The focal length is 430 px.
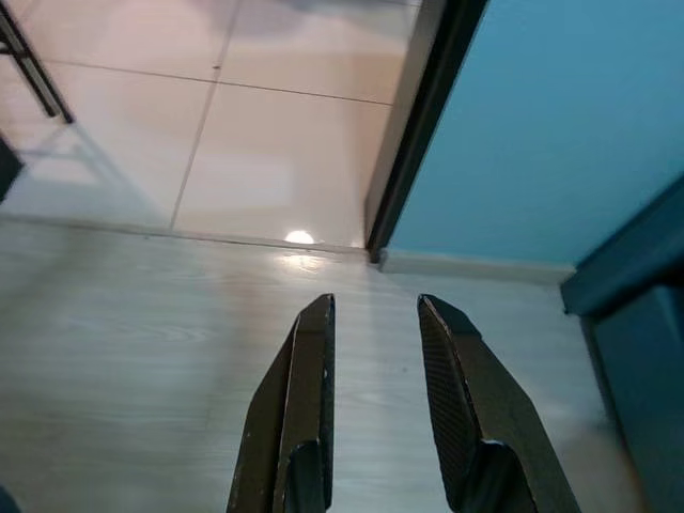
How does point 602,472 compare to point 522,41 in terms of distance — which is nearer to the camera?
point 522,41

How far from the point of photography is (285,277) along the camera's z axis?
2.927ft

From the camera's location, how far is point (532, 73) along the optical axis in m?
0.520

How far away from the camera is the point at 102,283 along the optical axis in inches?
33.36

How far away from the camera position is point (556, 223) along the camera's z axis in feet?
2.591

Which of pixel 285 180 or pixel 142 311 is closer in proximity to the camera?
pixel 142 311

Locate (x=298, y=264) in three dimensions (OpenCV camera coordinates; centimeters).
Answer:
(-9.1, 2.7, 91.0)

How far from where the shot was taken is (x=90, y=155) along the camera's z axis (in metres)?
0.982

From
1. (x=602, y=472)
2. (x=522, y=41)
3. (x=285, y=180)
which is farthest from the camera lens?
(x=285, y=180)

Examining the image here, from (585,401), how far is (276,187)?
778 millimetres

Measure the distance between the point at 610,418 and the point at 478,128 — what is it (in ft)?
2.069

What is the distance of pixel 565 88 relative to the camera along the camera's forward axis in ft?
1.761

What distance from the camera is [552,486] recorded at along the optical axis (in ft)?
0.200

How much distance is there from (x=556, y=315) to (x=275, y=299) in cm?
59.0

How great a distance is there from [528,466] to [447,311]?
0.120ft

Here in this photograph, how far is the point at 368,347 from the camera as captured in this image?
0.835m

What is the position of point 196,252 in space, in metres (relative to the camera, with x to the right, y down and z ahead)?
(-0.301, 0.002, 0.895)

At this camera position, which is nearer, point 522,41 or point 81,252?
point 522,41

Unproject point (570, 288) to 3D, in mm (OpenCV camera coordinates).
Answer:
(478, 76, 913)

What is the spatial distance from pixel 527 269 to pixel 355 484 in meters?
0.539

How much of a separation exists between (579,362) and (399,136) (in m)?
0.588

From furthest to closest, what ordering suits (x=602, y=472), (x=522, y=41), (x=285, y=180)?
(x=285, y=180), (x=602, y=472), (x=522, y=41)

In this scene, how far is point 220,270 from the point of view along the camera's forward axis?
0.882 m
